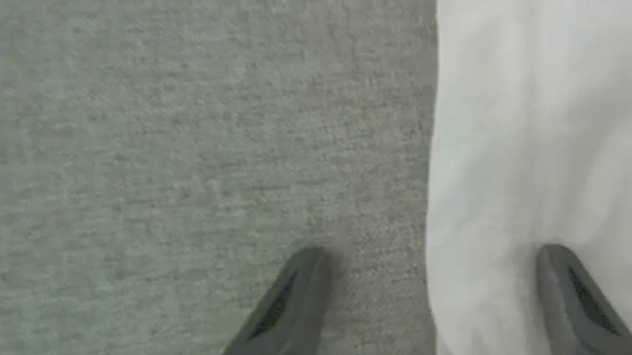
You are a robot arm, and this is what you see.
Operator: camera to the surface at x=41, y=220 distance pls
Use centimetres. Format: JSON
Robot: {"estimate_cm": 10.6}
Operator: Distance of the surface at x=567, y=137 from the lens in centimetres? Format: JSON
Robot: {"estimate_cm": 9.3}
Operator: how far between the surface at x=538, y=21 and the surface at x=627, y=262
Use centimetres. Format: JSON
Robot: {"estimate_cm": 4.8}
Operator: Taking 5.9 cm as the threshold, is the surface at x=371, y=44 beyond it from the camera? Format: JSON
Robot: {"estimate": true}
